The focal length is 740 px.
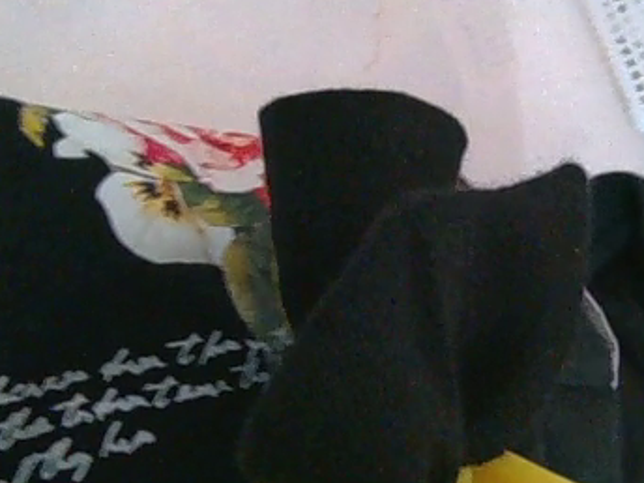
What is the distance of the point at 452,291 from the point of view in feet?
0.254

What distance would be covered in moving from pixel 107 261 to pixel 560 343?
0.129 m

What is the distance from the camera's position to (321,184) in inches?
3.81

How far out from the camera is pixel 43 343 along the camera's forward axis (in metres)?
0.171

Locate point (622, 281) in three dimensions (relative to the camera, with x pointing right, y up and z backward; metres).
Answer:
(0.084, -0.011, -0.199)

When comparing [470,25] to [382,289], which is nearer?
[382,289]

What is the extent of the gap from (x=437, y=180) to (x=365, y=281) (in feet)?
0.105

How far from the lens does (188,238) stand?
0.665 ft

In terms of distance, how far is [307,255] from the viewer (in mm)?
99

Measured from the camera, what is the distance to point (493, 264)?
0.081 metres

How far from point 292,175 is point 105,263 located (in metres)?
0.100

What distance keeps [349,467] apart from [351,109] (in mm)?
47

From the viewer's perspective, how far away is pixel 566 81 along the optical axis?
512 millimetres

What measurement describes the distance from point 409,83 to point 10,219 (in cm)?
23.8

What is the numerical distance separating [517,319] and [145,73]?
207mm

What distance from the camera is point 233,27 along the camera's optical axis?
0.298 metres

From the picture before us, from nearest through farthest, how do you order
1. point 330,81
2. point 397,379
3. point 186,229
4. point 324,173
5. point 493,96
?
1. point 397,379
2. point 324,173
3. point 186,229
4. point 330,81
5. point 493,96

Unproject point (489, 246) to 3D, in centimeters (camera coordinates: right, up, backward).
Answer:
(1.9, -0.1, -8.1)

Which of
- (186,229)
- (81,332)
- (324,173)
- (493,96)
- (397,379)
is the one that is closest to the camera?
(397,379)

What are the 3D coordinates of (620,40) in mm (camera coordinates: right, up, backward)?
(245, 165, -574)

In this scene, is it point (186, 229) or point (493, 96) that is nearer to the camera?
point (186, 229)

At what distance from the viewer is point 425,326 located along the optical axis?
0.073 metres

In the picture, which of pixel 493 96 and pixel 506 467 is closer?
pixel 506 467
